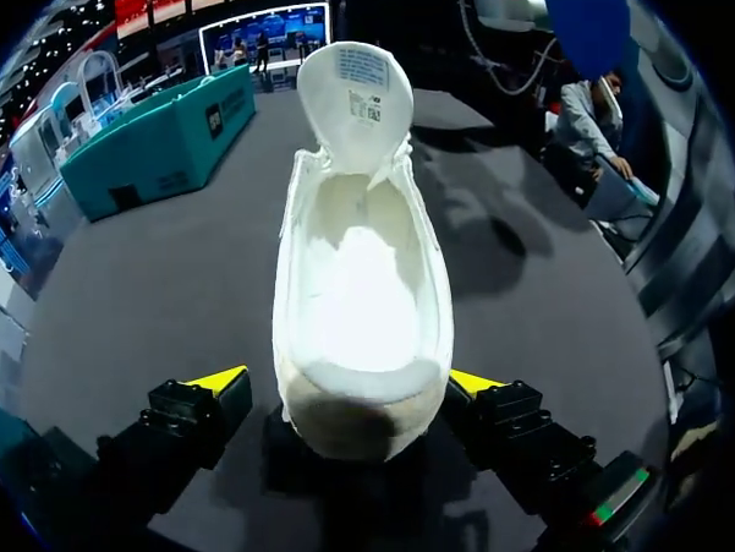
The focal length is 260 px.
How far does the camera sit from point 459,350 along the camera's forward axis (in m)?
0.182

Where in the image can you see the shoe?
[365, 305]

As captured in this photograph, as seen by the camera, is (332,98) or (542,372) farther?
(542,372)

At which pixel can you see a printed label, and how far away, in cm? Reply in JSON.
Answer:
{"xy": [365, 66], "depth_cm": 10.6}

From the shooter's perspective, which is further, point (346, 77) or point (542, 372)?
point (542, 372)

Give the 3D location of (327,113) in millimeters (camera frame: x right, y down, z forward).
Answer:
(-24, -100, 135)

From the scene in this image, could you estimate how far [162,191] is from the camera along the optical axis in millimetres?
280

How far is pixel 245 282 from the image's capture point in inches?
8.32

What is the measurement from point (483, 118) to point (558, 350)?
0.646 meters

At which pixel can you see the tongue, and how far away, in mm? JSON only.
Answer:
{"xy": [355, 103], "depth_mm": 130}

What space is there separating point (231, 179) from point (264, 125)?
224mm

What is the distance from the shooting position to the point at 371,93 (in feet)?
0.395

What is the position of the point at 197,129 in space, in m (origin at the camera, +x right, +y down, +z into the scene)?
(-0.233, -0.206, 0.259)

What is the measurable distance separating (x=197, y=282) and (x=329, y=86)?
0.202 m

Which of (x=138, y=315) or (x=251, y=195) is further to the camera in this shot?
(x=251, y=195)

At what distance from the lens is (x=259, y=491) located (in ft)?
0.373

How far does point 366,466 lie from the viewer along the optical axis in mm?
132

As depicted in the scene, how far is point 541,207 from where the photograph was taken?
30.8 cm

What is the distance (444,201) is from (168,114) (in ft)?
1.191

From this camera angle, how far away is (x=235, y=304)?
0.197 metres
